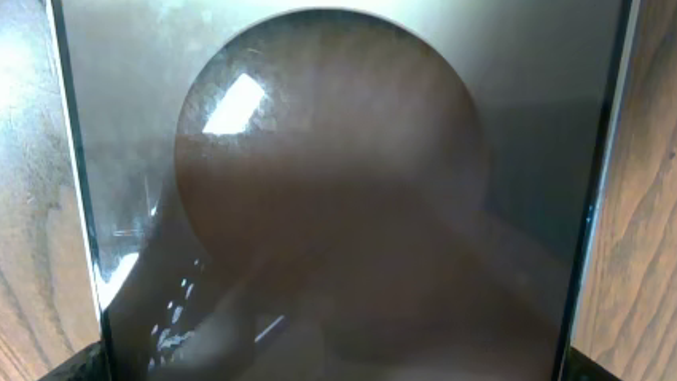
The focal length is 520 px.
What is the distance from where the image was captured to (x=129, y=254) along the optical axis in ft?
0.28

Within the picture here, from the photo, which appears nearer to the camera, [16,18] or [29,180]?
[16,18]

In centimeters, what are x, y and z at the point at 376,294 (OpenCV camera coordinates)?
(0.6, 1.7, 8.7)

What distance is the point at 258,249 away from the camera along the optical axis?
8.5 cm

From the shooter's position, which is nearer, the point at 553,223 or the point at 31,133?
the point at 553,223

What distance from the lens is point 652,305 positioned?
26.4 cm

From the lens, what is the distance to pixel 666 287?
25.7cm

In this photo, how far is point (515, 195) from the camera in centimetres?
8.2

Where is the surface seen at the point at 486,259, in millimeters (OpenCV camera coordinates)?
(25, 11, 85)

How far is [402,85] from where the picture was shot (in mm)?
77

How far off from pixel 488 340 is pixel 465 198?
0.03m

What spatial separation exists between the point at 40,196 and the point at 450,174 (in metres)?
0.17

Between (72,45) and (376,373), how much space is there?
2.84 inches

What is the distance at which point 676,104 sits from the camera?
198mm

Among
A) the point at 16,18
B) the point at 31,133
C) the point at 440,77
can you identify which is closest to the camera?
the point at 440,77

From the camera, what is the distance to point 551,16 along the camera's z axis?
7.2 centimetres

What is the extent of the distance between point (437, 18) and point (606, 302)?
237 millimetres

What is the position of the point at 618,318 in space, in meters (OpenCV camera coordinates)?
(0.147, 0.067, 0.267)

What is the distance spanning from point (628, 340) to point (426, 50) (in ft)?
0.89

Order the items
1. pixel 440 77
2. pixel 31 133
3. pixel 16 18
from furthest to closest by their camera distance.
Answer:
pixel 31 133
pixel 16 18
pixel 440 77

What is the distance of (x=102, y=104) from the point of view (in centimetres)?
7.9

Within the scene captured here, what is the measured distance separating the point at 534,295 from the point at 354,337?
0.103 ft

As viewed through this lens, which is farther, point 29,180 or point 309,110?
point 29,180
